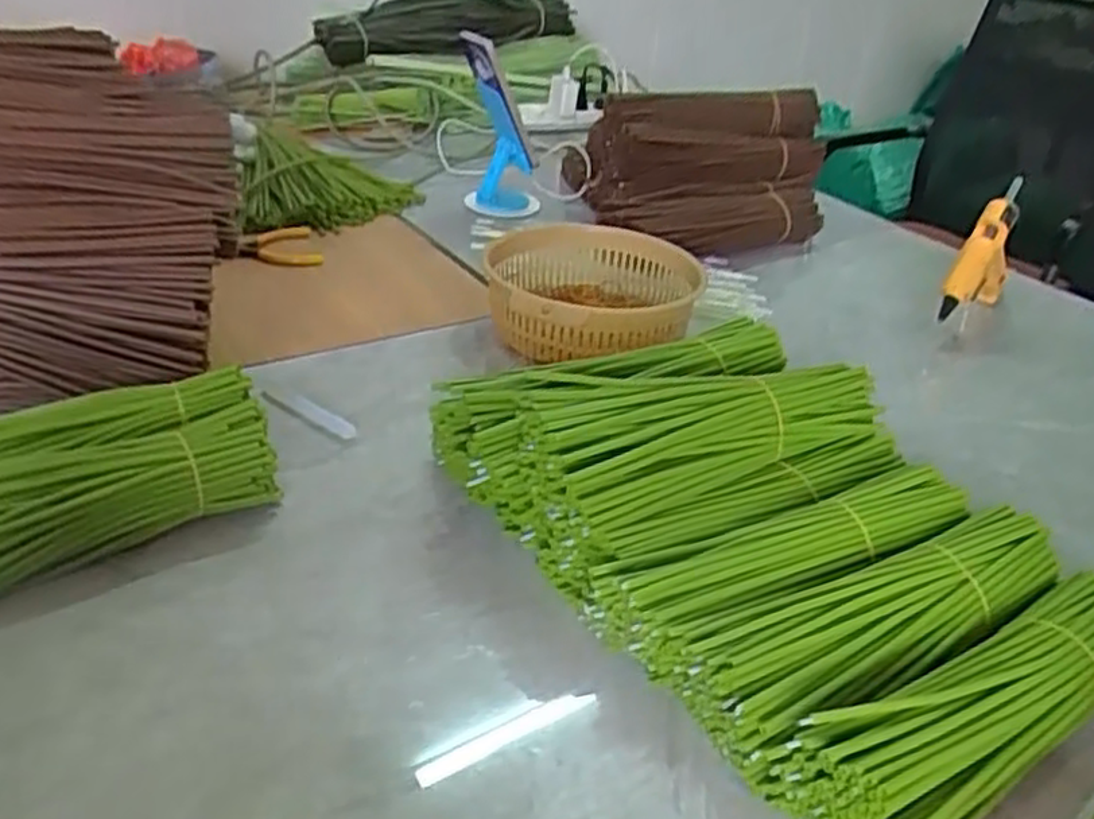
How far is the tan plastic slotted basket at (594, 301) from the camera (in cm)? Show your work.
Edges: (489, 303), (705, 272)
Real span: about 21.4 cm
Apparent span = sqrt((705 - 489)^2 + (303 - 272)^2) = 218 px
Focal length: about 920 px
Distance = focal length * real span / apparent span = 920 * 21.4 / 218 = 90.3 cm
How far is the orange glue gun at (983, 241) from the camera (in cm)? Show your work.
Edges: (1016, 176), (946, 319)
Real span: about 17.2 cm
Apparent span = sqrt((1016 - 946)^2 + (319 - 176)^2) = 159 px
Distance = focal length * real span / apparent span = 920 * 17.2 / 159 = 99.5 cm
